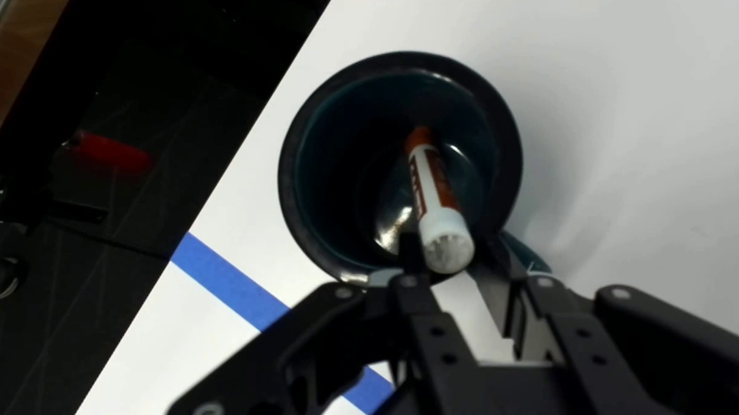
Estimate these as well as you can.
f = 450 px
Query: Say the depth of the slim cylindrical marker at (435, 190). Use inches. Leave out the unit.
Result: 7.3
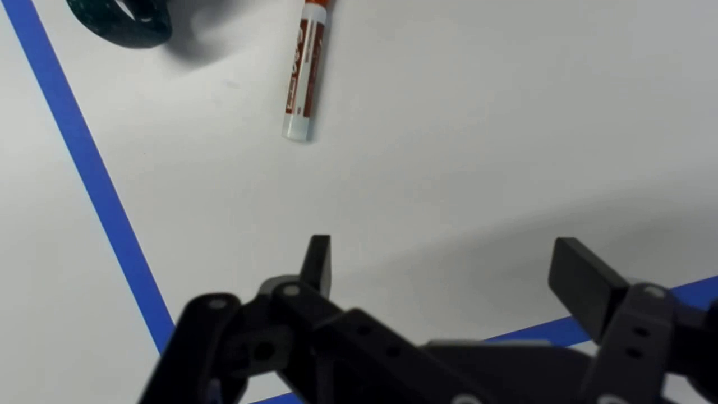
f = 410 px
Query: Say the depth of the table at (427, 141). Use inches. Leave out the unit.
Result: 11.9
